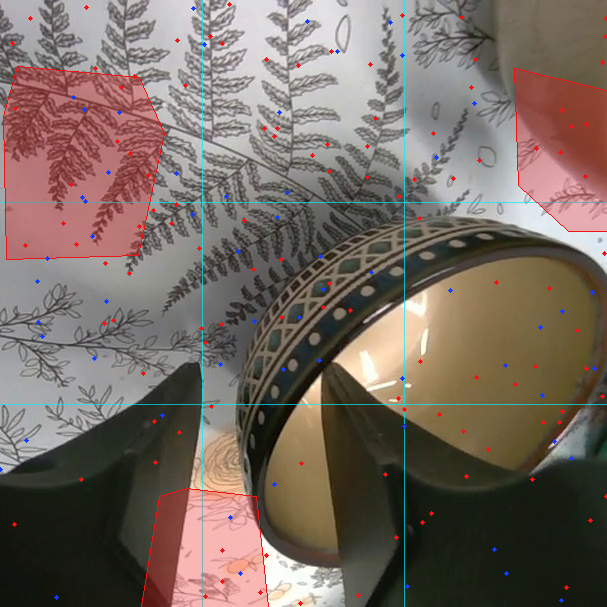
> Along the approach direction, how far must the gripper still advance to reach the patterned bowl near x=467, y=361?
1.6 cm.
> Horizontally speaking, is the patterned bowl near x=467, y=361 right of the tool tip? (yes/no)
Yes.
